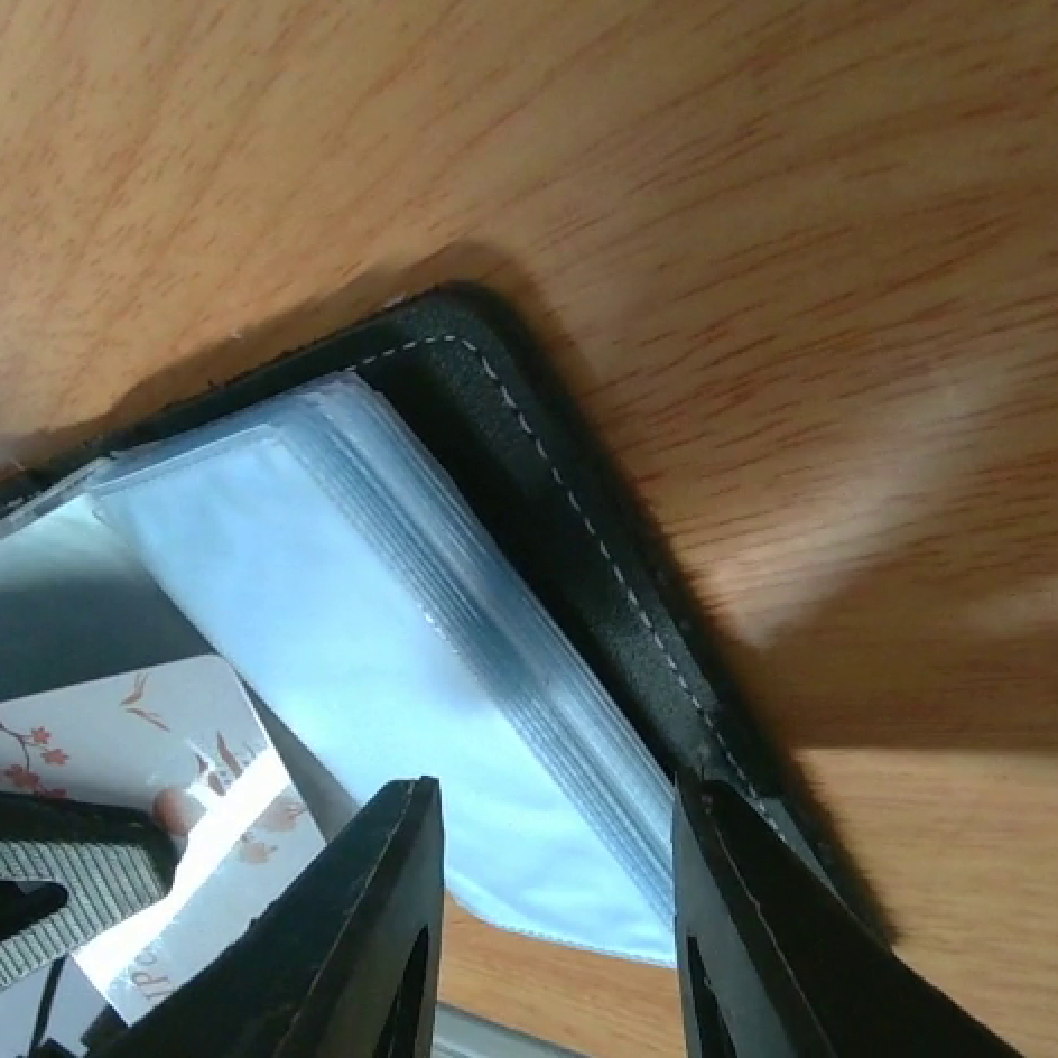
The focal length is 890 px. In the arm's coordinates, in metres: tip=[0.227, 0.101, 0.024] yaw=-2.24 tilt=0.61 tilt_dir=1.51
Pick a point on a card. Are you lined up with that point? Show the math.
Card: pixel (166, 743)
Where the gripper would land if lowered vertically: (588, 774)
Gap right in the picture ≈ -0.070 m
Gap up in the picture ≈ -0.034 m (measured parallel to the ground, though from here the point appears above the landing spot)
Picture right, in the arm's axes = (cos(yaw), sin(yaw)) = (cos(-2.24), sin(-2.24)) = (-0.620, -0.784)
Picture up, in the arm's axes = (-sin(yaw), cos(yaw)) = (0.784, -0.620)
Move = gap right × picture right + gap up × picture up = -0.070 × (-0.620, -0.784) + (-0.034) × (0.784, -0.620) = (0.017, 0.076) m
Goal = tip + move = (0.227, 0.101) + (0.017, 0.076) = (0.244, 0.177) m
Distance to move = √(0.017² + 0.076²) = 0.078 m
Lined up (within 0.02 m)? 0.078 ≥ 0.02, so no
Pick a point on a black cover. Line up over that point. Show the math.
Black cover: pixel (451, 357)
Where the gripper would land if lowered vertically: (588, 774)
Gap right in the picture ≈ -0.017 m
Gap up in the picture ≈ 0.048 m
Picture right, in the arm's axes = (cos(yaw), sin(yaw)) = (cos(-2.24), sin(-2.24)) = (-0.620, -0.784)
Picture up, in the arm's axes = (-sin(yaw), cos(yaw)) = (0.784, -0.620)
Move = gap right × picture right + gap up × picture up = -0.017 × (-0.620, -0.784) + 0.048 × (0.784, -0.620) = (0.048, -0.016) m
Goal = tip + move = (0.227, 0.101) + (0.048, -0.016) = (0.275, 0.085) m
Distance to move = √(0.048² + (-0.016)²) = 0.051 m
Lined up before moving (within 0.02 m)? 0.051 ≥ 0.02, so no
